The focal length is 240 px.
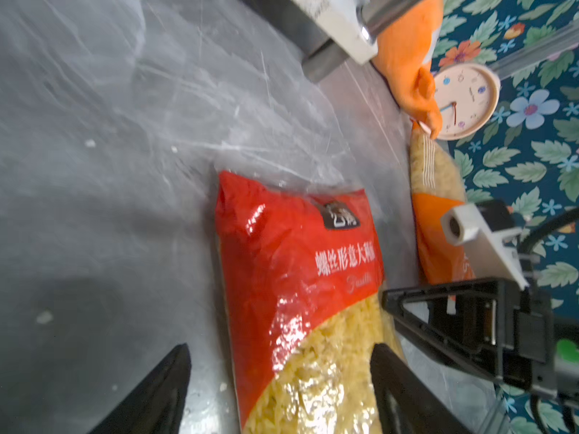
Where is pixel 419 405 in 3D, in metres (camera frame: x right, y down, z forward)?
(0.035, 0.047, 0.064)

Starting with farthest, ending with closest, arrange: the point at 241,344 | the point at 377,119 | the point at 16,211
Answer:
the point at 377,119, the point at 241,344, the point at 16,211

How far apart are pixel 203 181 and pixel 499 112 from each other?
32.34 inches

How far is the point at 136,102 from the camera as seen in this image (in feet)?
0.436

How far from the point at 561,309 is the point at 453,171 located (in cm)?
40.2

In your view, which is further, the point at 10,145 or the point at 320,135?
the point at 320,135

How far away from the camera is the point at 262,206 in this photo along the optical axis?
13.9 cm

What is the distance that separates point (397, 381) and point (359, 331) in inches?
3.66

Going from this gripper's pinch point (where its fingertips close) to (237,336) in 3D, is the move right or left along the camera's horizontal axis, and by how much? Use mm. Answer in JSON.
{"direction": "left", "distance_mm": 25}

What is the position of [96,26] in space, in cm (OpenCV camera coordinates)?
(-10.2, -9.5, 12.6)

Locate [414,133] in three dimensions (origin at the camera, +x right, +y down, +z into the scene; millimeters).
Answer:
(216, -135, 426)

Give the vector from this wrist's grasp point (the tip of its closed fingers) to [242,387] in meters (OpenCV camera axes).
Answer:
(-0.021, 0.032, 0.032)

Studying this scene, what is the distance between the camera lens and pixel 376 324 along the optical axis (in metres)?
0.180

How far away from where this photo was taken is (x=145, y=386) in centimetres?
6.5

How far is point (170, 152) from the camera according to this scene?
14.1 centimetres

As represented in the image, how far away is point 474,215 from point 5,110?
1.040 ft

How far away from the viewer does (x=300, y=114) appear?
0.771 feet

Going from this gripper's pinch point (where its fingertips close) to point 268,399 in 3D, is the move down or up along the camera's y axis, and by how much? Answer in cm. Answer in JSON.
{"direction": "down", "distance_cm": 3.6}

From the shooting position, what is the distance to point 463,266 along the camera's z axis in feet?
1.228

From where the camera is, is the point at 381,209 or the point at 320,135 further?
the point at 381,209

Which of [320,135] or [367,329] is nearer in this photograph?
[367,329]

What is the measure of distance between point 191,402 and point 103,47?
0.163m

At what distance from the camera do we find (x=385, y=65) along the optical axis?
0.371 m

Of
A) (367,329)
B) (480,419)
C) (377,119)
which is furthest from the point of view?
(480,419)

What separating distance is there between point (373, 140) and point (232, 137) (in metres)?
0.237

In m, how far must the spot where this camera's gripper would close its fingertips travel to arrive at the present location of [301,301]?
0.045

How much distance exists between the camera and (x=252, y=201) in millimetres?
138
